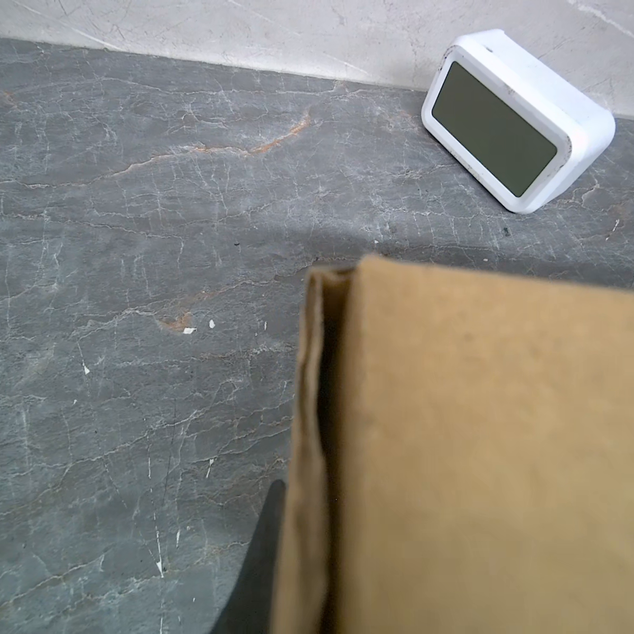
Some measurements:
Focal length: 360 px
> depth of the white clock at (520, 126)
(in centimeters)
Estimated at 26.3 cm.
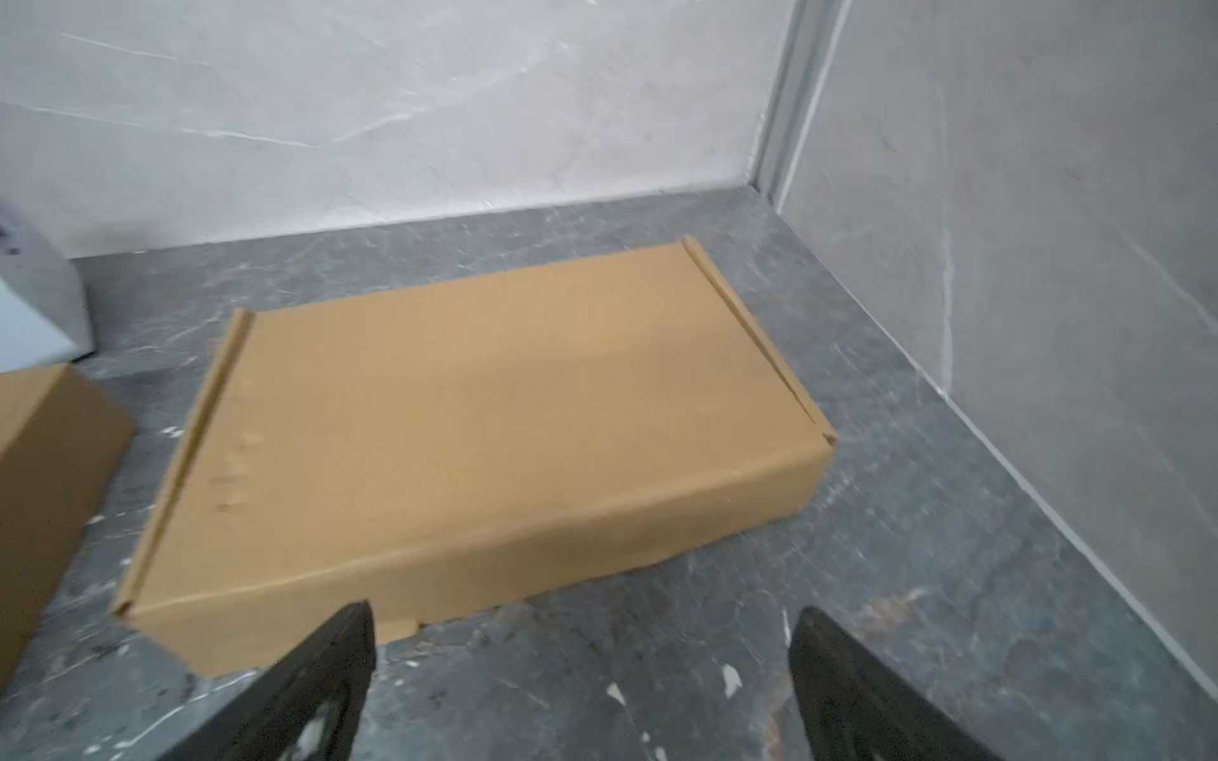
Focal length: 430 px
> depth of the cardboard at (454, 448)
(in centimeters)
Estimated at 18.3 cm.
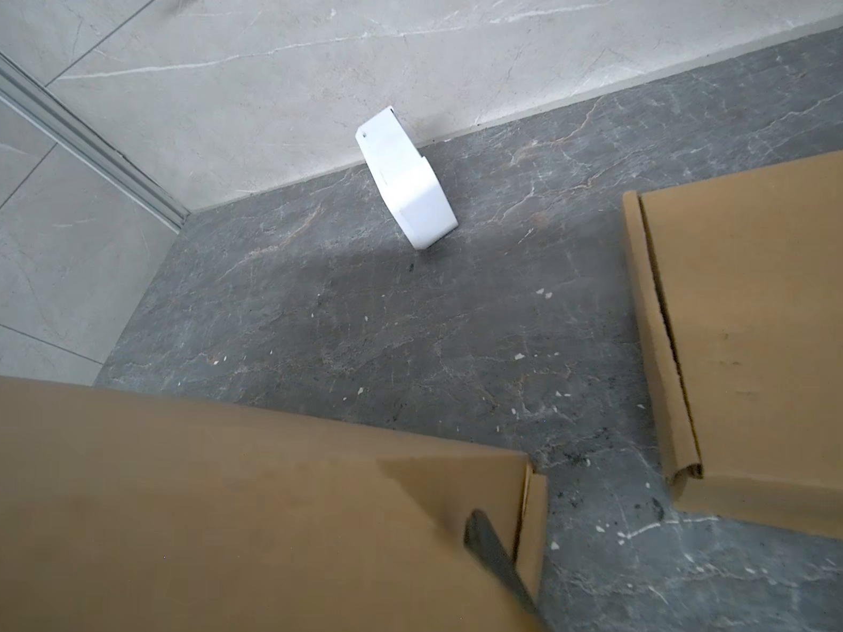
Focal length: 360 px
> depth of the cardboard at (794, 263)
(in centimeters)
Estimated at 17.2 cm.
